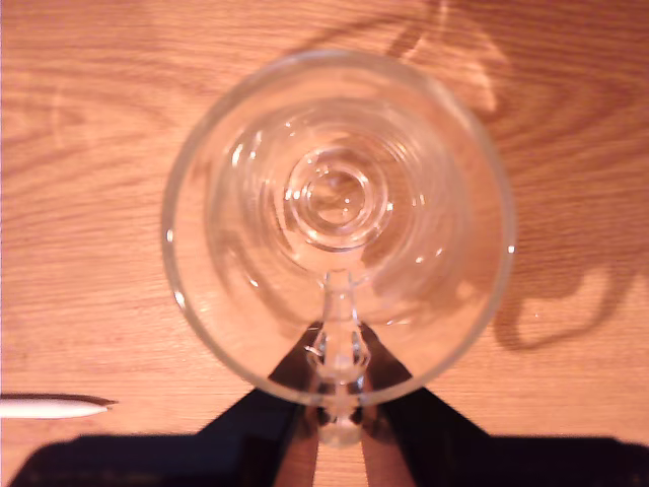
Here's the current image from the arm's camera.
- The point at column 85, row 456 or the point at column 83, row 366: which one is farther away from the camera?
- the point at column 83, row 366
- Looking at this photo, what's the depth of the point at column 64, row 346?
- 21.3cm
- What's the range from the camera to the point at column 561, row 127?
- 18.5cm
